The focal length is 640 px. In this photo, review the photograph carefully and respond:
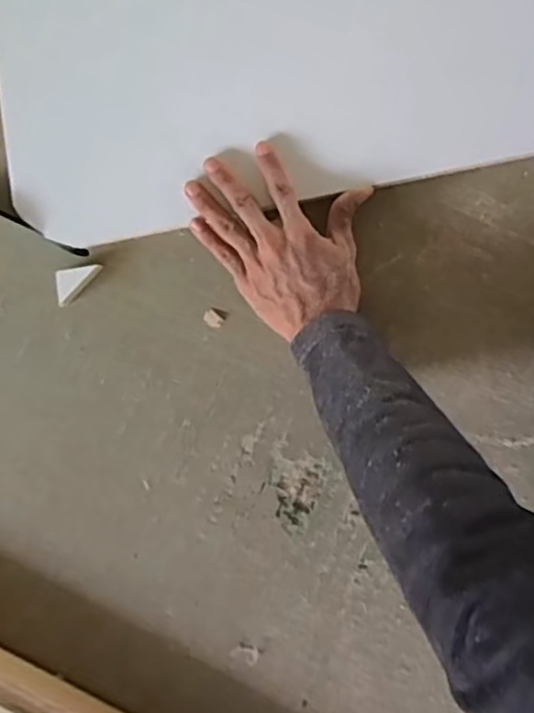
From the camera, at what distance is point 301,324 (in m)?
0.528

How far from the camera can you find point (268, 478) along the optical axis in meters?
0.577

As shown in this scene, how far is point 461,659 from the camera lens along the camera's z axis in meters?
0.359

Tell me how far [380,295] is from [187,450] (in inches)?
8.22

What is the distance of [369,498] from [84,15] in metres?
0.497

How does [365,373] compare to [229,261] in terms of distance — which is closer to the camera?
[365,373]

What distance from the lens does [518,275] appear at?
549 mm

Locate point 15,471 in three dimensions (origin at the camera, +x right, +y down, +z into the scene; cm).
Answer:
(-20.6, 8.5, 59.2)

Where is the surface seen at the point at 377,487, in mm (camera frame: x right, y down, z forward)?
(71, 76, 428)

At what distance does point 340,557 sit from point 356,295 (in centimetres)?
21.4

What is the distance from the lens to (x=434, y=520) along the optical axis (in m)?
0.392

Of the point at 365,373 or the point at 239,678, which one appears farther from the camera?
the point at 239,678

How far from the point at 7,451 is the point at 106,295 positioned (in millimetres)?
149

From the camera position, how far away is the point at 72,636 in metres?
0.588

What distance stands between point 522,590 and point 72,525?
379 mm

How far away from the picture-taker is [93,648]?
0.589 metres

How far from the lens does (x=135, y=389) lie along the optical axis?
0.583 m

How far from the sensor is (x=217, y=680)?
1.918 ft

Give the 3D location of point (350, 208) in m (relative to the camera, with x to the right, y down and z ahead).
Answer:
(0.073, -0.129, 0.537)

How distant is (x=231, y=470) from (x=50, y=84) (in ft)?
1.267
